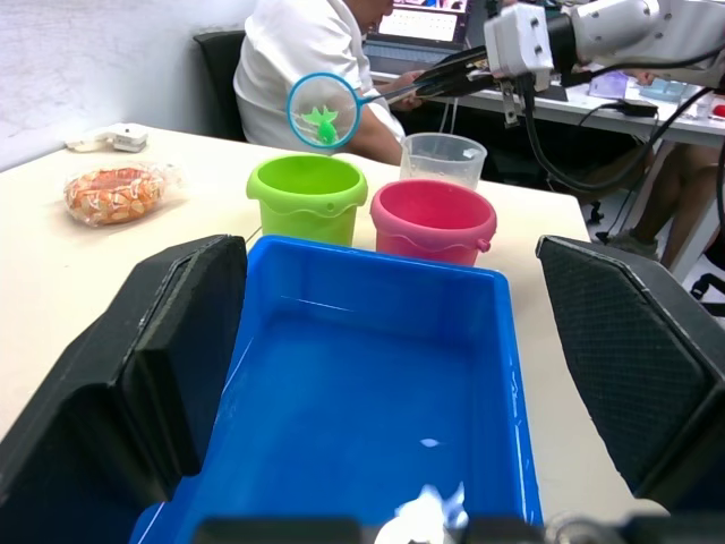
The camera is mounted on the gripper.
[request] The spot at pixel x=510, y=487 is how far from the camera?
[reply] 178 mm
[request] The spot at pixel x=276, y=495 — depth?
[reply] 226 mm
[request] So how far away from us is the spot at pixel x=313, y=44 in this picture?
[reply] 823 mm
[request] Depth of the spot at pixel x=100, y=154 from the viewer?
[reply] 659 mm
